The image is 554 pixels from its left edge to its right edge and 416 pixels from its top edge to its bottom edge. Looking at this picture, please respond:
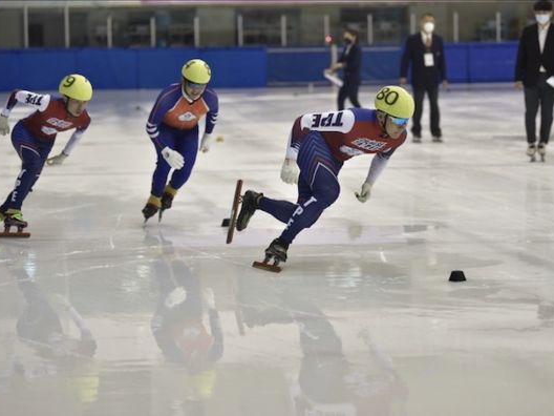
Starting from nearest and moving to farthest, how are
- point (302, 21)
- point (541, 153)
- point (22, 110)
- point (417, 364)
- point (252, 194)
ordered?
1. point (417, 364)
2. point (252, 194)
3. point (541, 153)
4. point (22, 110)
5. point (302, 21)

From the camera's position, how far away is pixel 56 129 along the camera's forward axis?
32.2 feet

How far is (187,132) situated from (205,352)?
186 inches

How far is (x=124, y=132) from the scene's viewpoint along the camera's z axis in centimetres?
1955

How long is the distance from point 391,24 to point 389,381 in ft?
105

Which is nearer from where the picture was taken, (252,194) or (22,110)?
(252,194)

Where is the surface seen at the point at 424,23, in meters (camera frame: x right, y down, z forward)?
(2.02, -2.52, 17.81)

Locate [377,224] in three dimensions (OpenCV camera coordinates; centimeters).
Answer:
(78, 13, 1011)

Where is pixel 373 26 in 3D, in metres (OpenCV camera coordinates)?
(2.68, -5.04, 36.29)

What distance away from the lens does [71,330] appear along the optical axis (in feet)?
21.0

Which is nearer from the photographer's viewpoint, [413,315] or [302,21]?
[413,315]

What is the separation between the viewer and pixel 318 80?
3515 centimetres

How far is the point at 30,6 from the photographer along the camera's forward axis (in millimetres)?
34867

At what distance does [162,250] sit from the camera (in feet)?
29.5

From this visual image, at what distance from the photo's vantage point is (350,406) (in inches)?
194

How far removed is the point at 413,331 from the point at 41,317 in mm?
1939

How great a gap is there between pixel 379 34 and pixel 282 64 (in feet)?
10.0

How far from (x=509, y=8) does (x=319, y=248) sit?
28461 millimetres

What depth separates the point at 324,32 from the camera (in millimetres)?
36553

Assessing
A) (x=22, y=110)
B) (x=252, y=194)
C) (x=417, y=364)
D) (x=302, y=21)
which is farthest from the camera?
(x=302, y=21)

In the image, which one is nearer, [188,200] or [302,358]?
[302,358]

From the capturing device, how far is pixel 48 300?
722cm

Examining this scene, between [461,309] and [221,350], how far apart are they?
1513 millimetres
